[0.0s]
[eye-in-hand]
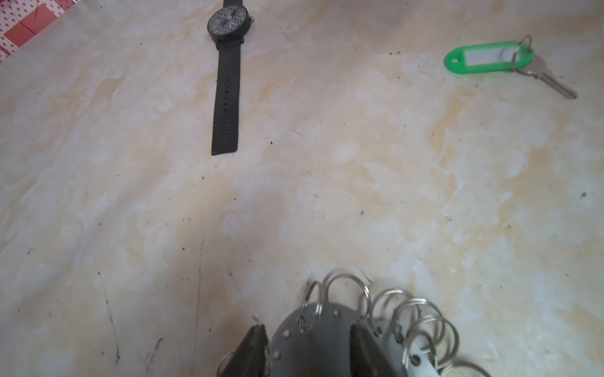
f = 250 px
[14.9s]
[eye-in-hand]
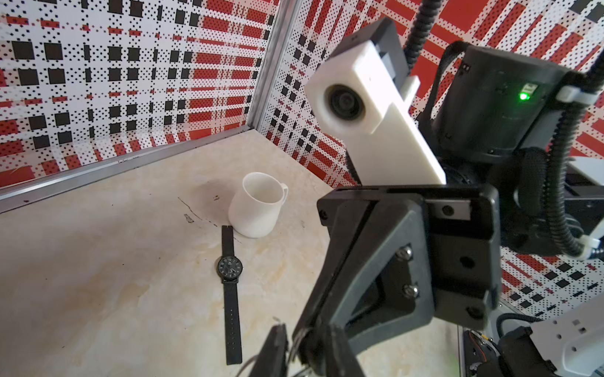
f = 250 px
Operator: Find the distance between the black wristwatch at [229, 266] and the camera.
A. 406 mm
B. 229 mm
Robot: A
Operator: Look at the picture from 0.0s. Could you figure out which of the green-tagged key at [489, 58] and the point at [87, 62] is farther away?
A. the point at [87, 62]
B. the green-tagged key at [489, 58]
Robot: A
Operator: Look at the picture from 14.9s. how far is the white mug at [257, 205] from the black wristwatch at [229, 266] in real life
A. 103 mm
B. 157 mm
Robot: A
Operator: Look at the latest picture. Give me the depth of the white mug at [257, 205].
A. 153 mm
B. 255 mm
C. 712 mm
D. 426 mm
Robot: D
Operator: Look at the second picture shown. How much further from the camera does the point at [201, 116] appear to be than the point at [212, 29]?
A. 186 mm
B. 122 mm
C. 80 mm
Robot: B
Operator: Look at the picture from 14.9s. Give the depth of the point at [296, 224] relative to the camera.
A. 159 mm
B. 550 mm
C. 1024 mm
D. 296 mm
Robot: B
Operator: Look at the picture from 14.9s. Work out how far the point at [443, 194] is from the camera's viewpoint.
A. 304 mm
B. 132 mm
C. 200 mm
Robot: B
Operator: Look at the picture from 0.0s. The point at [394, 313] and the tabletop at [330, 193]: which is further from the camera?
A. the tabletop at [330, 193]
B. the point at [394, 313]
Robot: A
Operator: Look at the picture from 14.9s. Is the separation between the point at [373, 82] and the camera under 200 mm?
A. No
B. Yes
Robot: B
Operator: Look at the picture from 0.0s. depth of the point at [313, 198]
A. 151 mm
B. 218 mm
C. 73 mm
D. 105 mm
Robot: A
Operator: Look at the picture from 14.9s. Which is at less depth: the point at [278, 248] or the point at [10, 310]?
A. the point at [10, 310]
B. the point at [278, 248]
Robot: A
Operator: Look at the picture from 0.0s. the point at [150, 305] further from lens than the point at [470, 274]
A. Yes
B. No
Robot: A
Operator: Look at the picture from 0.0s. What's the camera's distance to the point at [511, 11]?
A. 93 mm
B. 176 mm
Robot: B
